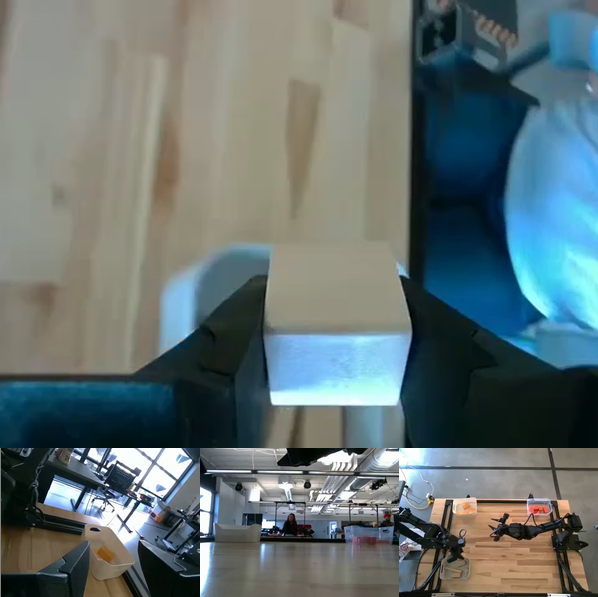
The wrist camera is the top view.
- What is the depth value of the tan block located at (337, 321)? (in cm) Roughly is fine.
= 8
- Give me the range from the camera to the point at (114, 268). (in cm) Roughly is fine.
= 24
- Please compute the straight-line distance between the point at (312, 41) and the tan block located at (337, 321). (in cm) Roughly is fine.
= 31
- how far away is the point at (312, 41) from the camera in this shot
(in cm) Roughly is fine.
= 34
- Is it more than 40 centimetres from the camera to the point at (135, 155)? Write 1 for yes and 0 for no.
= 0
- How far is the point at (592, 237) from me, looking through this camera? (in cm) Roughly is fine.
= 45
